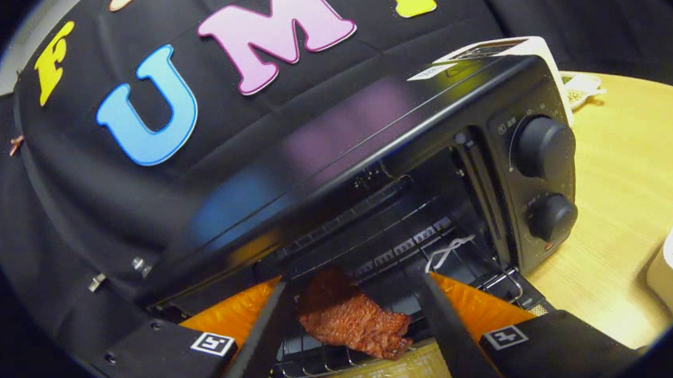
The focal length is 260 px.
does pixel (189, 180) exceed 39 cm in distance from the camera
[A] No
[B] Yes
B
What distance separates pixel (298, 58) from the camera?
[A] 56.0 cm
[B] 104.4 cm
A
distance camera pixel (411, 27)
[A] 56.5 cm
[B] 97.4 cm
A
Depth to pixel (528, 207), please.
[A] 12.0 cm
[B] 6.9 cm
A
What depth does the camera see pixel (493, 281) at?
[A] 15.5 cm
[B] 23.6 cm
A
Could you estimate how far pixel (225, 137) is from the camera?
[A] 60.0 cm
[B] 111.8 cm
A
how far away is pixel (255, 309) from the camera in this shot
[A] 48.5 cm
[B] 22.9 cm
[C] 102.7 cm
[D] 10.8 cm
D
